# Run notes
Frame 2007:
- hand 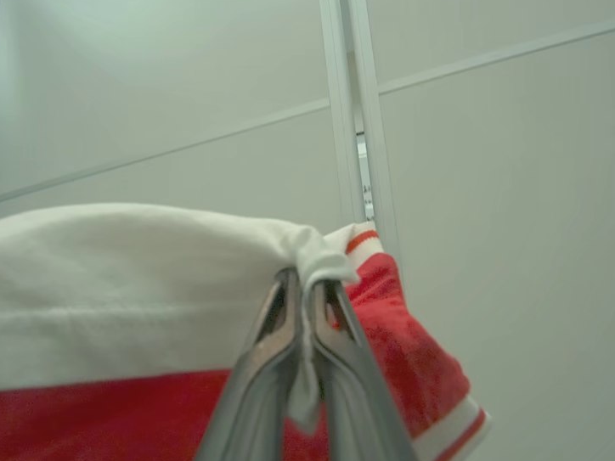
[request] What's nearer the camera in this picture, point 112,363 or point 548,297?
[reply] point 112,363
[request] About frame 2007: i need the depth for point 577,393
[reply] approx. 18.4 inches
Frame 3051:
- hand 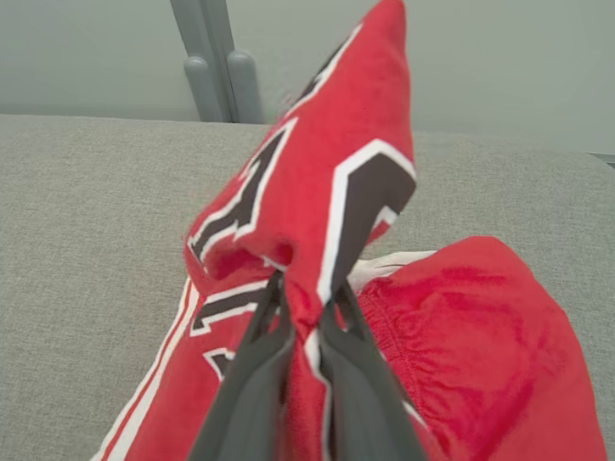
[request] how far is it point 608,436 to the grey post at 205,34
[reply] approx. 22.2 inches
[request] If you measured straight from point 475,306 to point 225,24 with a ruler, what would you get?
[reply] approx. 18.3 inches
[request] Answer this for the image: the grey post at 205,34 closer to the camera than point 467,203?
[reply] no
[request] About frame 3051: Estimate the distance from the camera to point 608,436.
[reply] approx. 9.1 inches
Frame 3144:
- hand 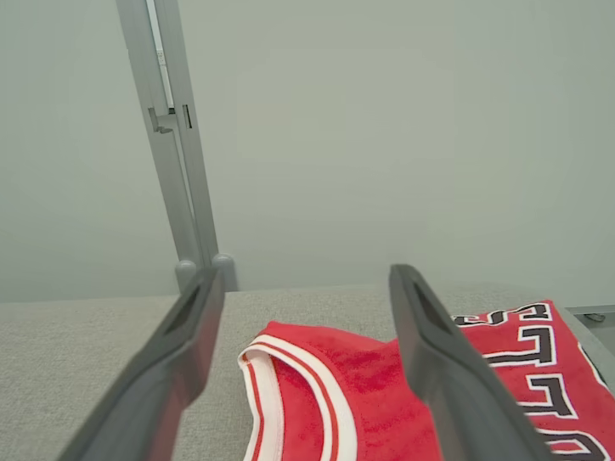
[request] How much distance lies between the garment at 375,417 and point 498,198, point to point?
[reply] approx. 19.7 inches
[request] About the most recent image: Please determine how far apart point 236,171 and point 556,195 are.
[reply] approx. 18.6 inches
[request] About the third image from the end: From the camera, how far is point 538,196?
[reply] approx. 19.6 inches
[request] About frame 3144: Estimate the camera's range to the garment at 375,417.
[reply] approx. 8.6 inches
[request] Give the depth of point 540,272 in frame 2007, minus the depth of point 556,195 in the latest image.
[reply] -5.5 inches
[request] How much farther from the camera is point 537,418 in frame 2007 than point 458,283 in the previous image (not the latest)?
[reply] 9.7 inches
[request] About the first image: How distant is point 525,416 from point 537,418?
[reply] approx. 0.4 inches
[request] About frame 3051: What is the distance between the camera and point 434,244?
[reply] approx. 11.5 inches
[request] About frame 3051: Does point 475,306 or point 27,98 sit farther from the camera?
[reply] point 27,98
